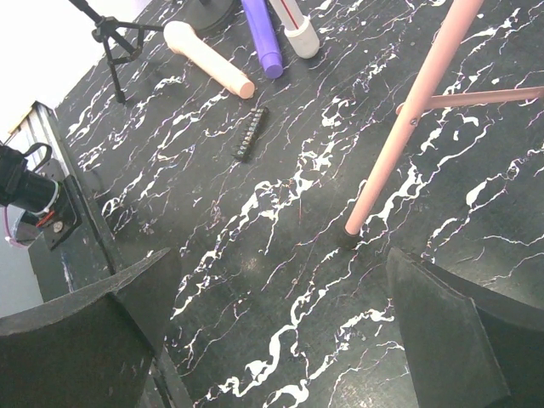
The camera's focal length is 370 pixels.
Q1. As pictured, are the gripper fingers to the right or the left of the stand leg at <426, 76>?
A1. Left.

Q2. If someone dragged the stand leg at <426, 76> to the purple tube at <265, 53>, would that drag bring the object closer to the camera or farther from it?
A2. Farther.

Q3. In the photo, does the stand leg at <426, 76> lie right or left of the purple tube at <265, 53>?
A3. Right.

